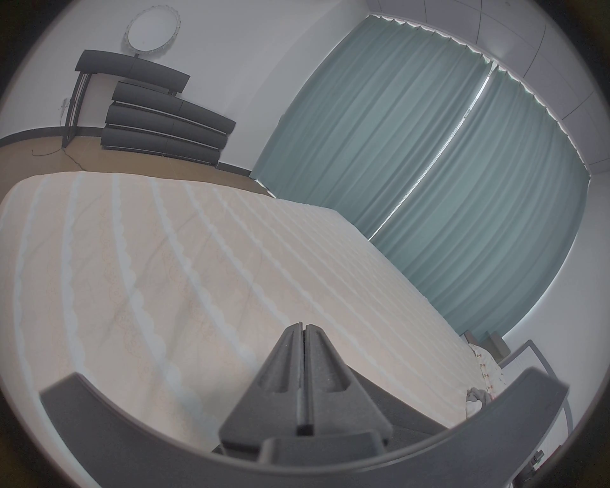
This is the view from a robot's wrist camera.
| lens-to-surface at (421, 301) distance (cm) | 79.7 |
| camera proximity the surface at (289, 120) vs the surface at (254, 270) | surface at (254, 270) |
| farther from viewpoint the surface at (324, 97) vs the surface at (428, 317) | surface at (324, 97) |
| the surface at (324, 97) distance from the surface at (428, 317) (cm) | 209.3 |
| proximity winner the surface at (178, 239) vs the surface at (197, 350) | surface at (197, 350) |
